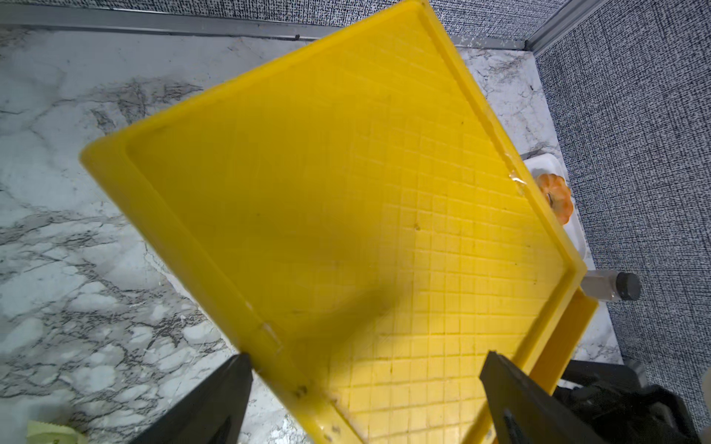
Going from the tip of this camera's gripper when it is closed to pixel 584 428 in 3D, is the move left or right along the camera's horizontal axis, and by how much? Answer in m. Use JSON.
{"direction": "right", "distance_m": 0.052}

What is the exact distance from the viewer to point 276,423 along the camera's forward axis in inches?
11.10

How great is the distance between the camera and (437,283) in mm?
128

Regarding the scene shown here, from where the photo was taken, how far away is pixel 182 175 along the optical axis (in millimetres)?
93

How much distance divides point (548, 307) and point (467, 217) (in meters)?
0.080

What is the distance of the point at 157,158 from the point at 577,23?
30.76 inches

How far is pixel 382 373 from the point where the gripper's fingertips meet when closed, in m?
0.021

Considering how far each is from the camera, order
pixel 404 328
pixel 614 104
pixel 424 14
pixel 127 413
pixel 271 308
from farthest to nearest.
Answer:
pixel 614 104 → pixel 127 413 → pixel 424 14 → pixel 404 328 → pixel 271 308

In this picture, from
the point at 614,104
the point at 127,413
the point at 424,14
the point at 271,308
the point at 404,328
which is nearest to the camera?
the point at 271,308

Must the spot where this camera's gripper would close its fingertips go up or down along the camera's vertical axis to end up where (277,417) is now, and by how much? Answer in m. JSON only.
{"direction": "down", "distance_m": 0.154}

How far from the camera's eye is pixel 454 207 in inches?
5.47

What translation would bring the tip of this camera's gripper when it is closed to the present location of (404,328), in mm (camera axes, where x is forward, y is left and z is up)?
(23, -19, 5)

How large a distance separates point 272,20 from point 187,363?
1.338ft

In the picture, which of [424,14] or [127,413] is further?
[127,413]

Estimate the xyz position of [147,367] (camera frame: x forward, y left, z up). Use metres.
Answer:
(0.247, 0.216, -0.132)

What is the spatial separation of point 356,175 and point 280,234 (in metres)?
0.044

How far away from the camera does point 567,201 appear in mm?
490

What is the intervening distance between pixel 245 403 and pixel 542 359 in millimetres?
190

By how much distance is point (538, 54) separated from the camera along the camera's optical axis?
593mm

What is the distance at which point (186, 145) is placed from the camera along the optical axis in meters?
0.095

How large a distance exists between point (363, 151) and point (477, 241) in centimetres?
8.0

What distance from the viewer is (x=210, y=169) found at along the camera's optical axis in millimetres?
96

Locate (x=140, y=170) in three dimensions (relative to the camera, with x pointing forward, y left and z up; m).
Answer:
(0.087, 0.078, 0.018)

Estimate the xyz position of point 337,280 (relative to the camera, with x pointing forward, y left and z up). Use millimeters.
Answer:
(109, 11, -22)

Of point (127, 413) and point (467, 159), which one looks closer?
point (467, 159)

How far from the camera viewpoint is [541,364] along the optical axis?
0.567 feet

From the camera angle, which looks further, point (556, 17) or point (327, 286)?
point (556, 17)
